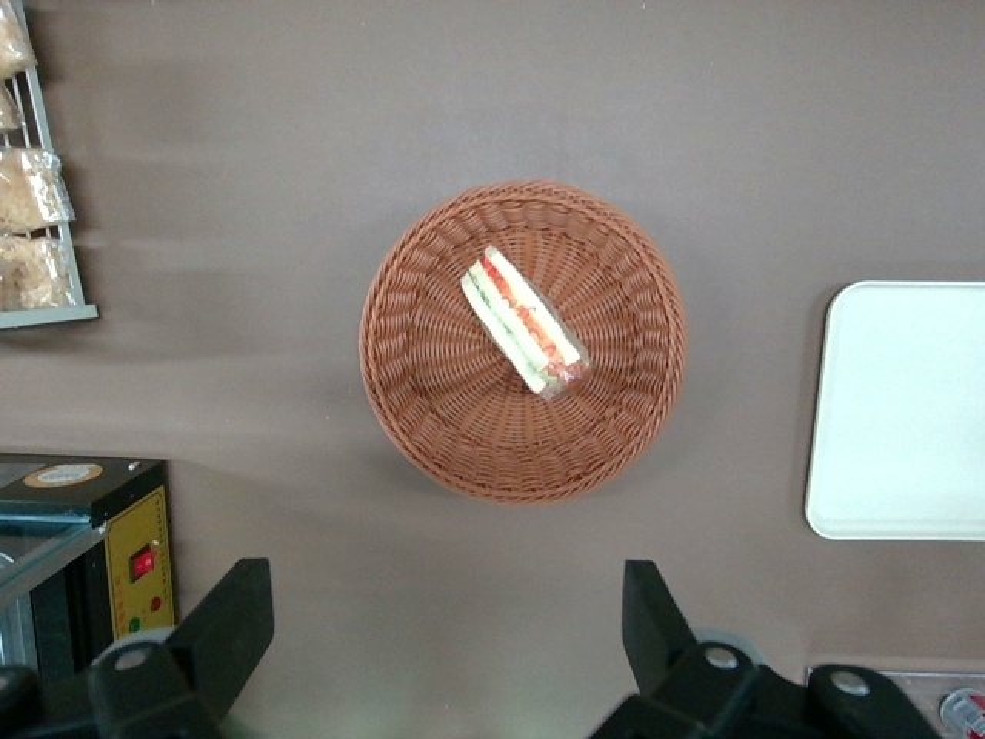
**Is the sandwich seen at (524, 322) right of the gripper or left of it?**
Right.

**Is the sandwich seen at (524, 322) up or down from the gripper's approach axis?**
Up.

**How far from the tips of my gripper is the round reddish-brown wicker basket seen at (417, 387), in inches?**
Approximately 17.0 in.

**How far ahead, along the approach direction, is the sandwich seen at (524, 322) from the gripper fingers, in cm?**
Approximately 33.9 cm.

